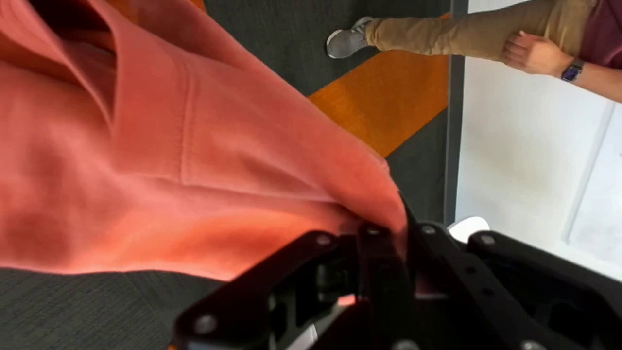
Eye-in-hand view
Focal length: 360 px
Q: I'd like to know the distance between the point at (x=455, y=84) and the sweatshirt @ (x=194, y=141). Use m. No need to be exact. Reply in plain English.
A: Estimated: 2.2 m.
Q: The sweatshirt @ (x=194, y=141) and the point at (x=455, y=84): which one is nearer to the camera? Reply in plain English.
A: Should be the sweatshirt @ (x=194, y=141).
Q: Could you estimate how far the point at (x=556, y=35) is from the camera? Use m. No need to be exact. Reply in plain English.
A: The camera is 0.9 m from the point at (x=556, y=35).
Q: Checking: how far is the point at (x=468, y=124) from my camera right now? Use m. No need to be exact. Reply in plain English.
A: About 2.2 m from the camera.
Q: Give me the depth of the point at (x=433, y=95). Use m. No need to be exact. Reply in plain English.
A: Maybe 2.1 m.
Q: If you stretched a string from the point at (x=556, y=35) straight to the point at (x=468, y=124), how long would it be? Use m. No need to be exact. Reply in plain English.
A: Around 1.3 m, point to point.
Q: How much distance separates the camera from the point at (x=445, y=132)? Use m. No need to be exact. Reply in plain English.
A: Somewhere near 2.3 m.
